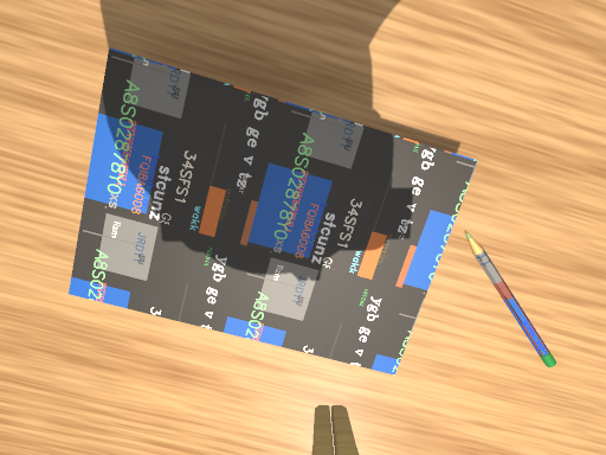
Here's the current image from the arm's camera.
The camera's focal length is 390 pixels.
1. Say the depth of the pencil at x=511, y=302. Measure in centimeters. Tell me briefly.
The distance from the camera to the pencil at x=511, y=302 is 26.2 cm.
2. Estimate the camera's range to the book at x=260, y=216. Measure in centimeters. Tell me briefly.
Seen from the camera, the book at x=260, y=216 lies at a depth of 21.8 cm.
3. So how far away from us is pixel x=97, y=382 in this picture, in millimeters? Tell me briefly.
The range from the camera to pixel x=97, y=382 is 276 mm.
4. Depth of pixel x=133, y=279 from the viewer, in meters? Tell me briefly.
Along the camera's viewing axis, pixel x=133, y=279 is 0.225 m out.
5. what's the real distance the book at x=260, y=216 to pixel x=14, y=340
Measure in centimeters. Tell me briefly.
Going straight from the book at x=260, y=216 to pixel x=14, y=340 covers 19.8 cm.
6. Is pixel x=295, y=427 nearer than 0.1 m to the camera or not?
No.
